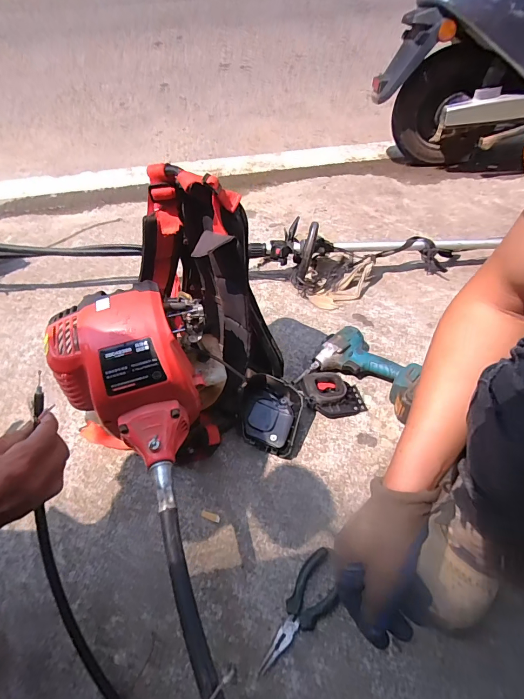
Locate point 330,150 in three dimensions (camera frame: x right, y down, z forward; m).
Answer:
(0.304, -0.899, 1.569)

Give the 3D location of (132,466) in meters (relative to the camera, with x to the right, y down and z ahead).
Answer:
(-0.229, 0.201, 0.652)

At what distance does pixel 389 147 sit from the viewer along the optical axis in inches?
59.88

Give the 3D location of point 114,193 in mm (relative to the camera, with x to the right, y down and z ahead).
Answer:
(-590, -628, 1374)

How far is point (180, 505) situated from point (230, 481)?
87 mm

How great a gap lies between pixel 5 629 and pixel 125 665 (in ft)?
0.562

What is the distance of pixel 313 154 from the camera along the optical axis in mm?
1549

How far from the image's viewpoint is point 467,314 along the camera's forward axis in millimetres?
361

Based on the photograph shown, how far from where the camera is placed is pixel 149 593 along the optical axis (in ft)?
1.766

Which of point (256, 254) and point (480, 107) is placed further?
point (480, 107)

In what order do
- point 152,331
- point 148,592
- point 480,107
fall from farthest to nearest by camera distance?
1. point 480,107
2. point 148,592
3. point 152,331

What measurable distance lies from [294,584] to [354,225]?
100.7 cm

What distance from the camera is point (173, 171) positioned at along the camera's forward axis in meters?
0.471

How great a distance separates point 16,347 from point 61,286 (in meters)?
0.230

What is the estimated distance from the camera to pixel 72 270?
1056mm

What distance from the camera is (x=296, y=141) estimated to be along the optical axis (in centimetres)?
158.3

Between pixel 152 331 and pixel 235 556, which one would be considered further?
pixel 235 556

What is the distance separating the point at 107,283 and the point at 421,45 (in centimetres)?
126.0

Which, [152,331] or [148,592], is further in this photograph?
[148,592]

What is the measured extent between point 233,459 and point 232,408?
0.092 m

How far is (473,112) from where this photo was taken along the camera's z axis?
1.210 m

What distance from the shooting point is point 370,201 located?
1289 mm

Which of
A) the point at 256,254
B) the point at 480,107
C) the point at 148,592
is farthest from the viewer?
the point at 480,107
